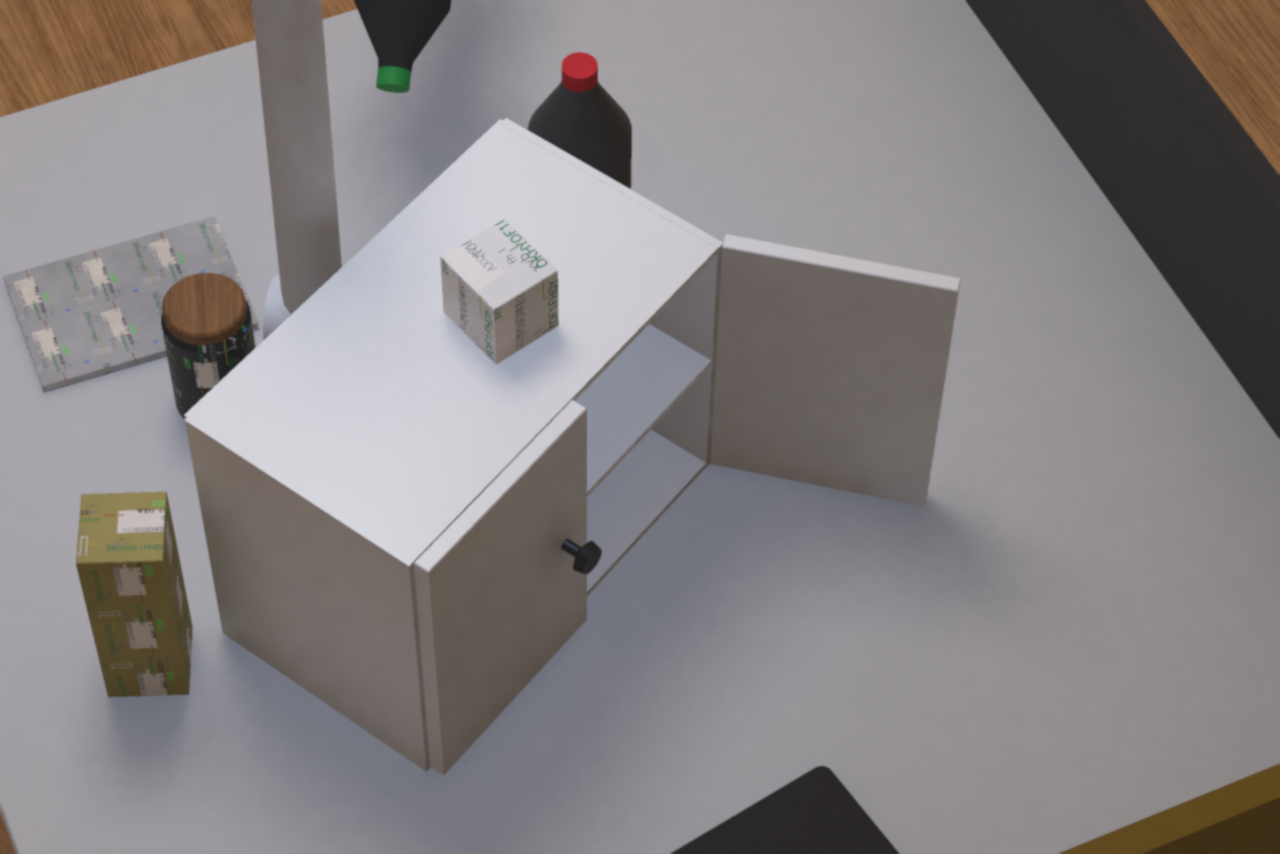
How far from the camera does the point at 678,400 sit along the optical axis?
2550 millimetres

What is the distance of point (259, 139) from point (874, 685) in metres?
0.81

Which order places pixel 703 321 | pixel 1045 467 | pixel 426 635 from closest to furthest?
pixel 426 635 → pixel 703 321 → pixel 1045 467

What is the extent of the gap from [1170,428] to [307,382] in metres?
0.80

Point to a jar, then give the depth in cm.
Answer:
(204, 334), 250.6 cm

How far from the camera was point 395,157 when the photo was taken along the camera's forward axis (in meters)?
2.81

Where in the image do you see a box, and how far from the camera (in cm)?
(500,291), 224.5 cm

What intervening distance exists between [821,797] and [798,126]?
0.73 m

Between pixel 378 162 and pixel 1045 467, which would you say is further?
pixel 378 162

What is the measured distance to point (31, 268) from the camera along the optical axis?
270.8 centimetres

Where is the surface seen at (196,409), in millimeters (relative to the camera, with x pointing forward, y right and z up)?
(2259, -334, 13)

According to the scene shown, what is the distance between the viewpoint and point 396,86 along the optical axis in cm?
266.8

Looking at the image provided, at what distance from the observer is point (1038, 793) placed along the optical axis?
2406mm

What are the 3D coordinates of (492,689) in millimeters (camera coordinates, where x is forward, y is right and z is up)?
(2398, -118, -210)

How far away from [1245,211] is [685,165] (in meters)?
0.54

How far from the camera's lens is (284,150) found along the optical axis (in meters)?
2.29

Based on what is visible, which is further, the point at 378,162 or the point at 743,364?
the point at 378,162

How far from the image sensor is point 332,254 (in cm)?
239.7

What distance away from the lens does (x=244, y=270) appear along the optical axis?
2.72 metres
